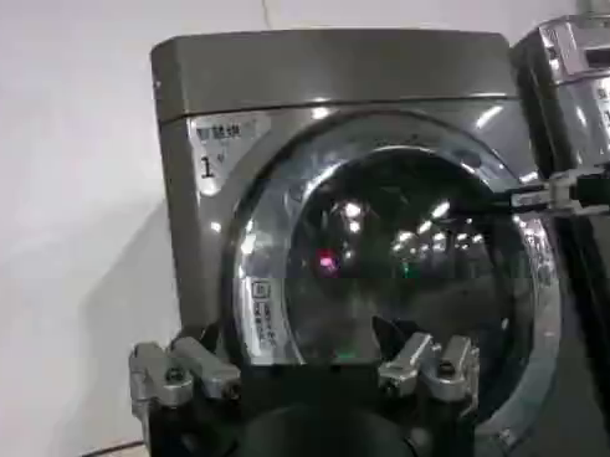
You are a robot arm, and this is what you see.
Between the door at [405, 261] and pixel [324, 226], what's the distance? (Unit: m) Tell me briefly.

Roughly 0.143 meters.

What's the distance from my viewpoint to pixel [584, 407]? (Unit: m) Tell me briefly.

Roughly 0.731 meters from the viewpoint.

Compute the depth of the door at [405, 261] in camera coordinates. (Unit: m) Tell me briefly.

Roughly 0.669 meters from the viewpoint.

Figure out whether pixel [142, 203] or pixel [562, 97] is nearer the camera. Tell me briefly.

pixel [562, 97]

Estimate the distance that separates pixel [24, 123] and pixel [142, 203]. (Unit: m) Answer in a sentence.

They're about 0.386 meters apart.

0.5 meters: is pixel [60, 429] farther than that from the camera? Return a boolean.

true

